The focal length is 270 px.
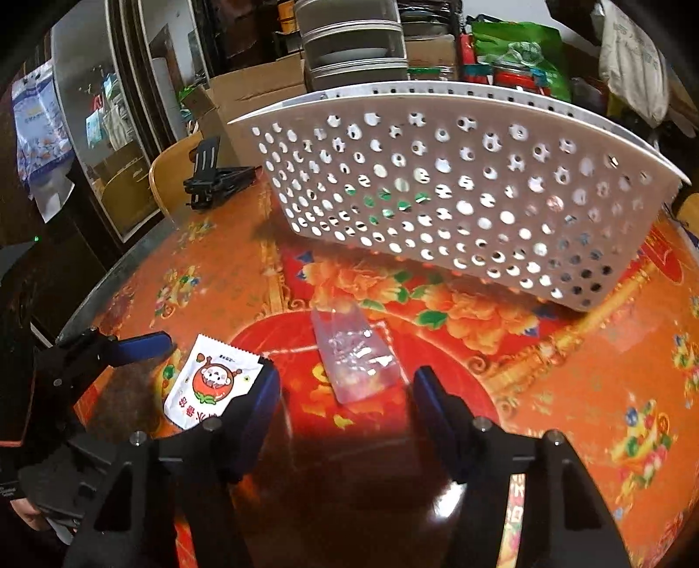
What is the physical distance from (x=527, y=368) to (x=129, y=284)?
16.75 inches

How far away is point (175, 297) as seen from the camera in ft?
0.747

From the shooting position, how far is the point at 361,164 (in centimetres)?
13.6

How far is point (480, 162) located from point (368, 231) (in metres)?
0.095

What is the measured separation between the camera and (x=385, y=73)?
0.421m

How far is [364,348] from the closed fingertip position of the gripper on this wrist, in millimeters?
32

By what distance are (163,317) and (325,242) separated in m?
0.172

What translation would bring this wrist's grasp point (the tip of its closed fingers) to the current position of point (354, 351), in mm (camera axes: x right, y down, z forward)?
(3, -6, 29)

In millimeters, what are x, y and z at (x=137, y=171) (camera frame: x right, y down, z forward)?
(-798, -491, 702)

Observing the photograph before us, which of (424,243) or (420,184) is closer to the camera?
(420,184)

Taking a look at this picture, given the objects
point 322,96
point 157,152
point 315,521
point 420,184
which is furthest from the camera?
point 157,152

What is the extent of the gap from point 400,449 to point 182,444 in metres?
0.098

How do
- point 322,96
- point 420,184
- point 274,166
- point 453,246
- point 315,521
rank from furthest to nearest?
point 322,96, point 274,166, point 453,246, point 420,184, point 315,521

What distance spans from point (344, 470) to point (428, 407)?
5.3 cm

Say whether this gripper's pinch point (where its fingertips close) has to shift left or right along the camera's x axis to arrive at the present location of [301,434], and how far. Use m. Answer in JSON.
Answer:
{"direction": "left", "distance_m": 0.025}

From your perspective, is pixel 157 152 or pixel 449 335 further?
pixel 157 152

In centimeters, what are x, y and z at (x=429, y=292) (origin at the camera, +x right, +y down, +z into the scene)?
(5.7, -0.6, 17.8)

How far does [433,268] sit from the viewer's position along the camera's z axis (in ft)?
0.632

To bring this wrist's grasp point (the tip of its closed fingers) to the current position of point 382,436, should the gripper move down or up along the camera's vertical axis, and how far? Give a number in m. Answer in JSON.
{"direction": "down", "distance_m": 0.032}

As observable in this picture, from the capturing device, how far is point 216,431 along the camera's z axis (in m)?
0.074

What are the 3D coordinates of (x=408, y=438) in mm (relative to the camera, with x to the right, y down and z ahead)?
(31, 69, 119)

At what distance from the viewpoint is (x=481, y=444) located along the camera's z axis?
0.069 meters

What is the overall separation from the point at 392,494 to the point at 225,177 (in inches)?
16.64

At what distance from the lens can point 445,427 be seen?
0.084 metres

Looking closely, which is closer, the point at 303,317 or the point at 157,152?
the point at 303,317

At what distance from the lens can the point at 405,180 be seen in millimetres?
130

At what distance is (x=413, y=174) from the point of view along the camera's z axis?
0.411 ft
